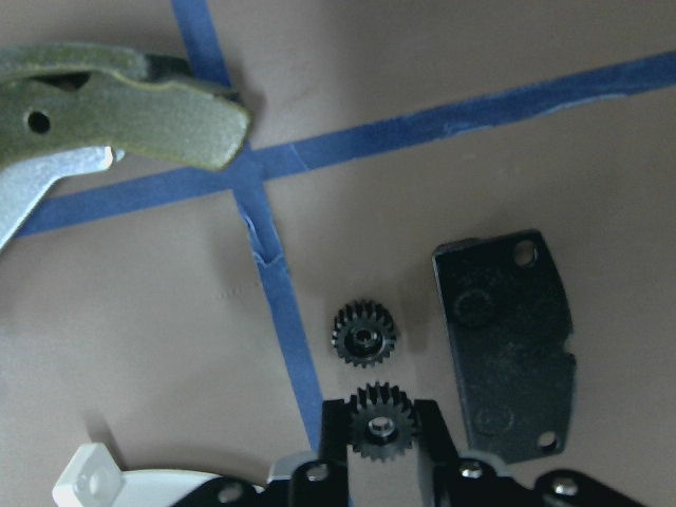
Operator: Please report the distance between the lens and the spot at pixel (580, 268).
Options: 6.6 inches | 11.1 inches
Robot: 6.6 inches
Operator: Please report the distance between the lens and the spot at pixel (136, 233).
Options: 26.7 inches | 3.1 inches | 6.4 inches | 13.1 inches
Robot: 6.4 inches
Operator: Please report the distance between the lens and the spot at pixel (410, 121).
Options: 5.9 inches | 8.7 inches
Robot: 5.9 inches
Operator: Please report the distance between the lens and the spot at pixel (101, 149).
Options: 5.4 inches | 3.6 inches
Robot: 5.4 inches
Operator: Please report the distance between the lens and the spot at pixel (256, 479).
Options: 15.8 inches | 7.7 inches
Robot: 7.7 inches
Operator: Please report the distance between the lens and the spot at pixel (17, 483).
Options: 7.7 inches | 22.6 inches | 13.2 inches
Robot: 7.7 inches
